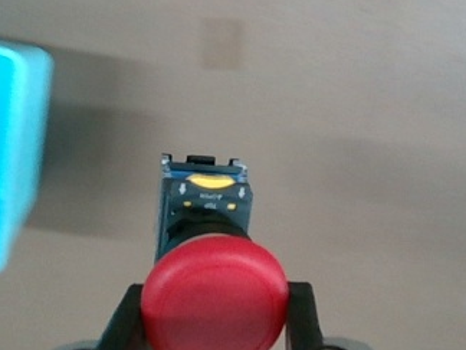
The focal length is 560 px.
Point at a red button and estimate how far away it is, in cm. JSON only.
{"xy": [216, 295], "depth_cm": 13.9}
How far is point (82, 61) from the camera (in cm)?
31.7
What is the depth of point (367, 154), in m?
0.34
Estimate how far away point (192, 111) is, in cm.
32.7
